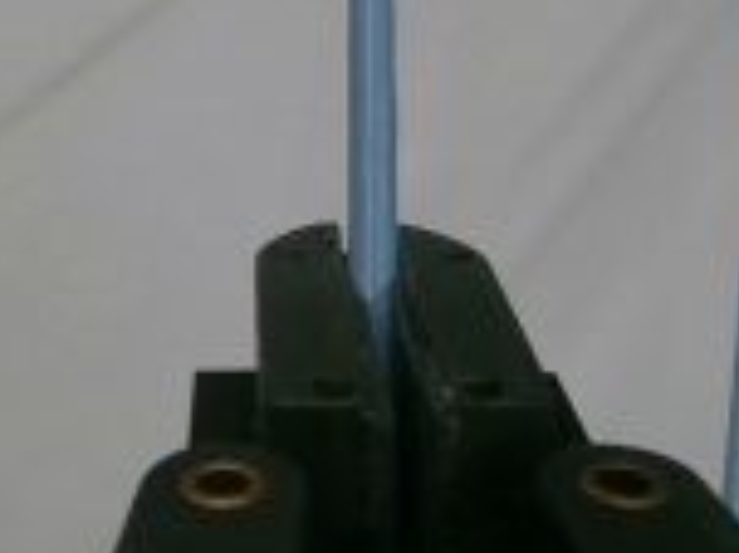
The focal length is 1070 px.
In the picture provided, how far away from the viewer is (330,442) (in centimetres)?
7.9

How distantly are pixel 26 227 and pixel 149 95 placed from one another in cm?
5.4

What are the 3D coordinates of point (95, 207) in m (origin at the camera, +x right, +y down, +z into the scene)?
(-0.072, -0.018, 0.273)

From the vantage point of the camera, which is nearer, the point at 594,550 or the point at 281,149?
the point at 594,550

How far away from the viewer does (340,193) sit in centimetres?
28.6

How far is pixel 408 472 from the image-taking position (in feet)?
0.288

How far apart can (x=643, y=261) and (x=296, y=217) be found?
0.302 ft

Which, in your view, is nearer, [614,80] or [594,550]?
[594,550]

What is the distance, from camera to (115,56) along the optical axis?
29.9 centimetres

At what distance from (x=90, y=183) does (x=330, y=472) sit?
21.3 cm

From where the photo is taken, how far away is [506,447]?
0.262ft

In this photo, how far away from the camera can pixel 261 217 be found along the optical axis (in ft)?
0.914

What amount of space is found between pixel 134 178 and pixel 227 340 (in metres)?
0.054

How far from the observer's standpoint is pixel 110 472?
0.780 feet

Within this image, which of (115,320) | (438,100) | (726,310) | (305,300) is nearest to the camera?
(305,300)

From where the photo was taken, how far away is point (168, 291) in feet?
0.865

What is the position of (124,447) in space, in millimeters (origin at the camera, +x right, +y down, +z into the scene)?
(-57, 40, 241)

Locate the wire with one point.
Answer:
(369, 110)
